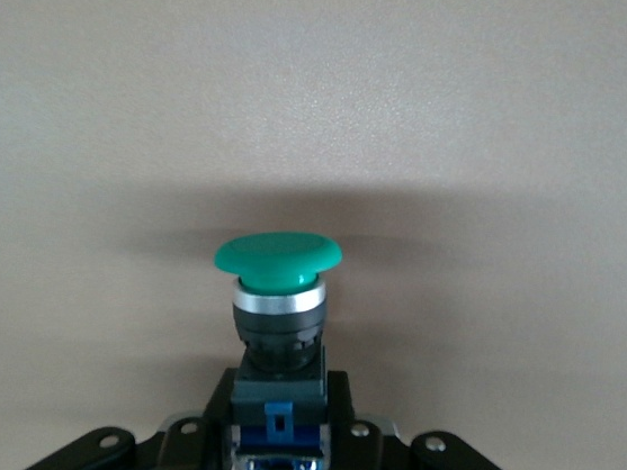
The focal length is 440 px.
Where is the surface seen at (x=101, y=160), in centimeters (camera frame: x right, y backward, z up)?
(-8.4, -17.3, 3.0)

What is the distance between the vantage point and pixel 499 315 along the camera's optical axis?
0.170 meters

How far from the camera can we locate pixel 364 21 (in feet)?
0.519

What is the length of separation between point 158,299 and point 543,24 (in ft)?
0.589

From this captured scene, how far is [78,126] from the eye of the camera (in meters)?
0.171

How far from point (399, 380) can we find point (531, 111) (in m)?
0.115

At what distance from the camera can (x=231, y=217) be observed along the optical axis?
0.172 meters

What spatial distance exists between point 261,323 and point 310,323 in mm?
15

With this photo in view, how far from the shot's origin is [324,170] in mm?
167

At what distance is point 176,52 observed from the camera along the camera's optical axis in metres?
0.165

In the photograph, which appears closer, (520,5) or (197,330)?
(520,5)

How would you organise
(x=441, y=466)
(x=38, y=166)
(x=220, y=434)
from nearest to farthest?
(x=441, y=466) < (x=220, y=434) < (x=38, y=166)

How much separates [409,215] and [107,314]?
0.130 m

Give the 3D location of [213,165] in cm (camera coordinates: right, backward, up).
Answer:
(-3.9, -17.0, 2.7)

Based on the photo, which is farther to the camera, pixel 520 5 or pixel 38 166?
pixel 38 166

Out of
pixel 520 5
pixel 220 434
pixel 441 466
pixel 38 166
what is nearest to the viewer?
pixel 441 466

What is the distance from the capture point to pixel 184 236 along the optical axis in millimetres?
175

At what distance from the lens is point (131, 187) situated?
0.569 ft

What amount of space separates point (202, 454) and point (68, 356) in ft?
0.367

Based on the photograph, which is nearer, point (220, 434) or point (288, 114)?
point (220, 434)

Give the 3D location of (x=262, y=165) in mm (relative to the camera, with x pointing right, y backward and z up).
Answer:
(-20, -168, 27)

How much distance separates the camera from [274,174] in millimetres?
168

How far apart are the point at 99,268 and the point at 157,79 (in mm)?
80
